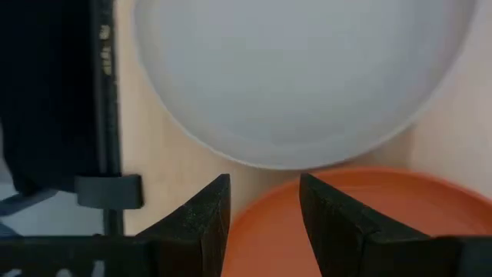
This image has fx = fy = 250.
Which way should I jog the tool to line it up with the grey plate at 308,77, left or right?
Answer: Hmm, right.
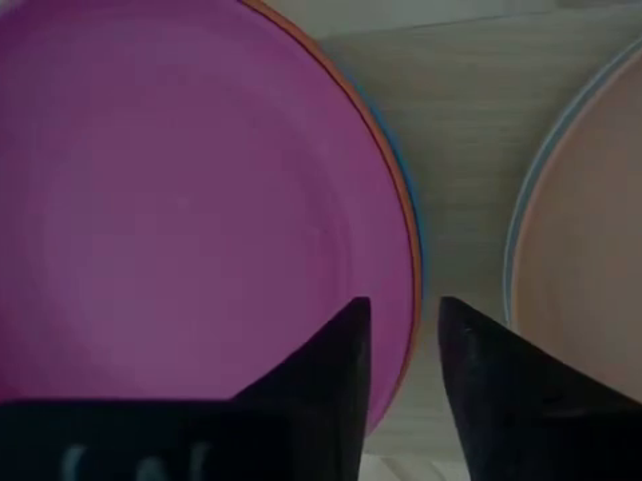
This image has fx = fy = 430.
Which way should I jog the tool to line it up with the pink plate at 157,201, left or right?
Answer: Hmm, left.
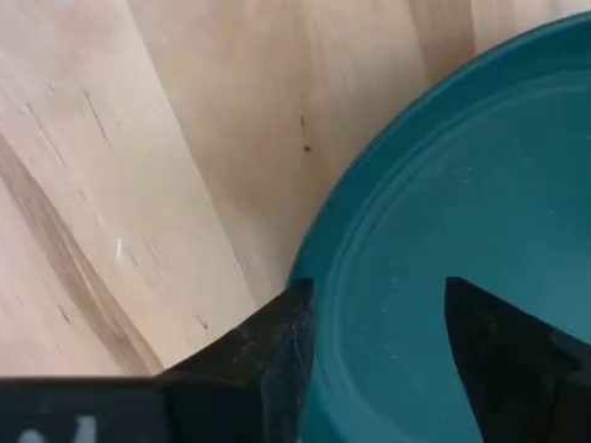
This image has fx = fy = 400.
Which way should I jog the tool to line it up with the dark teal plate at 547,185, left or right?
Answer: Hmm, right.
